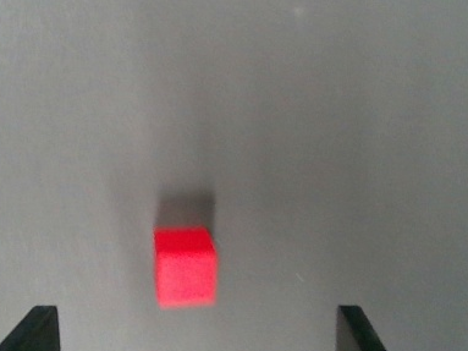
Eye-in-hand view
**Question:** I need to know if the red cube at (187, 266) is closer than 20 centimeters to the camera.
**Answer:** No

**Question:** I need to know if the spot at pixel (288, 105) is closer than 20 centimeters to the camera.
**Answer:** No

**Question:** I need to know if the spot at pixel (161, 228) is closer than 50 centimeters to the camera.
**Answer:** Yes

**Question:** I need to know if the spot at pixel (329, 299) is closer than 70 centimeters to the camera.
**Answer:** Yes

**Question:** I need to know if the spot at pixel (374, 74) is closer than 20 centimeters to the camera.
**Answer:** No

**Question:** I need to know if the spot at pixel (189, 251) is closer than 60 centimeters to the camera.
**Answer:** Yes

